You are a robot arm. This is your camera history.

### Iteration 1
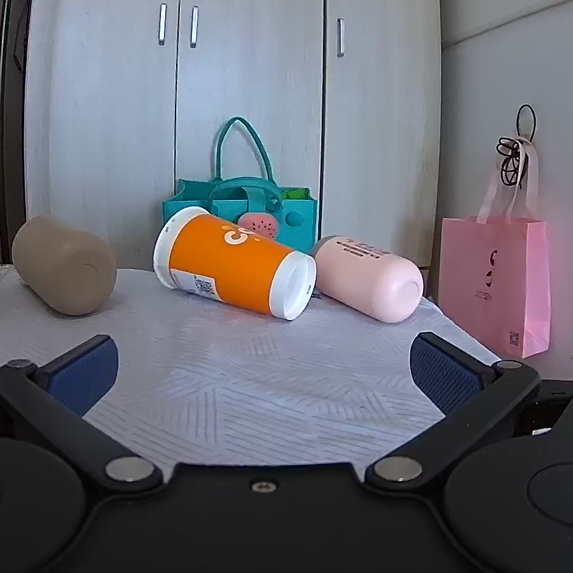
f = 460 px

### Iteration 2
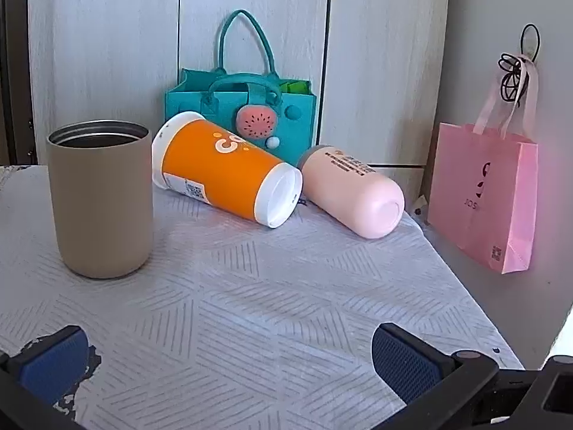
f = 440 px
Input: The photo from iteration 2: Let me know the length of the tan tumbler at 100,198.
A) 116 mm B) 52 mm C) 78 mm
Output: A) 116 mm
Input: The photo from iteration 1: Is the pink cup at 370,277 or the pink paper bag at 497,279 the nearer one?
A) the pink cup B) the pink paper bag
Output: A) the pink cup
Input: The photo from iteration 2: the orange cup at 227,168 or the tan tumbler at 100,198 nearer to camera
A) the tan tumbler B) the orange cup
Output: A) the tan tumbler
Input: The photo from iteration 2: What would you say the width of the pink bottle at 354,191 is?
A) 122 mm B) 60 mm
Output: B) 60 mm
